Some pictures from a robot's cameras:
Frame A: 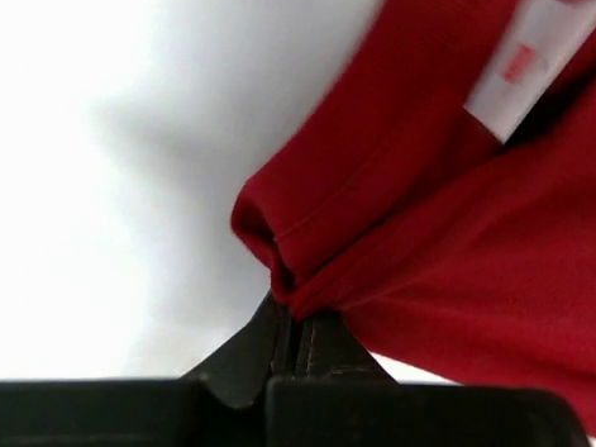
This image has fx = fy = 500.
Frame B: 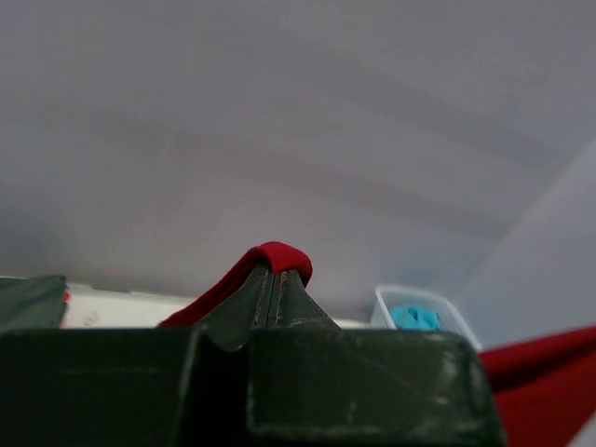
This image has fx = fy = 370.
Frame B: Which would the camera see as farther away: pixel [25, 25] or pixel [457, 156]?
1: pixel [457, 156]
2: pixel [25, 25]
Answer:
1
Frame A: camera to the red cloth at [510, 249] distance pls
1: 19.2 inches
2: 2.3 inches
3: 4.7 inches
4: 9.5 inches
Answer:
3
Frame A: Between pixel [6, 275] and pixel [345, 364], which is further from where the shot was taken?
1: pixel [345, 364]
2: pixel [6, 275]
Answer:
2
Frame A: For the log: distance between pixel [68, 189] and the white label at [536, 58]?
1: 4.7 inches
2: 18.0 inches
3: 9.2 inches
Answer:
1
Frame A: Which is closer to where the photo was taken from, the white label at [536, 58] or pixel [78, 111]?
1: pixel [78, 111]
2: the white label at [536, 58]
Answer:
2
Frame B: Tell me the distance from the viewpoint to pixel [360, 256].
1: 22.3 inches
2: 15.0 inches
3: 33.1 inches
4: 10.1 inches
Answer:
3
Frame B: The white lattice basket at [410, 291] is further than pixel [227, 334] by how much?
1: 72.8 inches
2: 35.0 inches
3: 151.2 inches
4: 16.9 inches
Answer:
2
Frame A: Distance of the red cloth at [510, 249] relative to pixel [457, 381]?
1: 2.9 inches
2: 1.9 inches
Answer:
2
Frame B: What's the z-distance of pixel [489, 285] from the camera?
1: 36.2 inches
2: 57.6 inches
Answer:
1
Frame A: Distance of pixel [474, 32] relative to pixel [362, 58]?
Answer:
0.9 inches
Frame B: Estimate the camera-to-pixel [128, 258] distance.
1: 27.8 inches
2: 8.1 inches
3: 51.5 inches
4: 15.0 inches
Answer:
1
